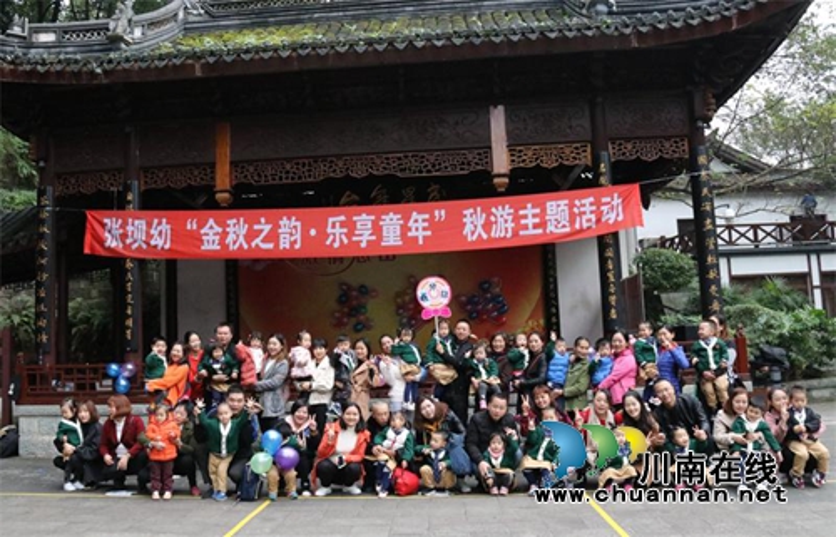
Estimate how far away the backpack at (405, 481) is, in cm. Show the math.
Endpoints: (400, 467), (400, 496)
Real size ≈ 27.1 cm
Size in pixels = 496 − 467 = 29 px
Focal length ≈ 700 px
Depth = focal length × real size / size in pixels = 700 × 27.1 / 29 = 654.1 cm
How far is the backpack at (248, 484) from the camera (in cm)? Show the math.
Endpoints: (248, 465), (239, 500)
Real size ≈ 33.7 cm
Size in pixels = √((248 − 239)² + (500 − 465)²) = 36 px
Depth = focal length × real size / size in pixels = 700 × 33.7 / 36 = 655.3 cm
